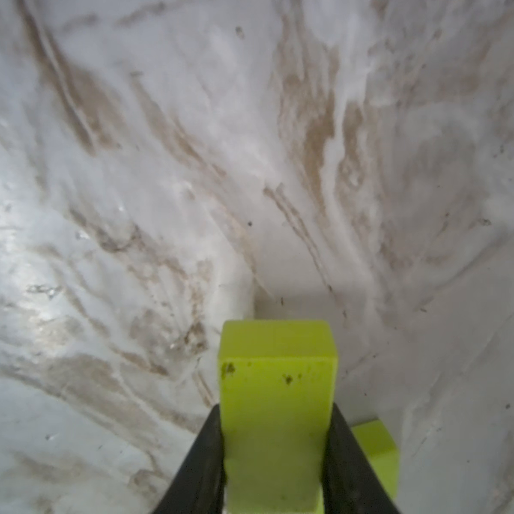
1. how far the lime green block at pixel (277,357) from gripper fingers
Around 0.037 meters to the lime green block at pixel (277,357).
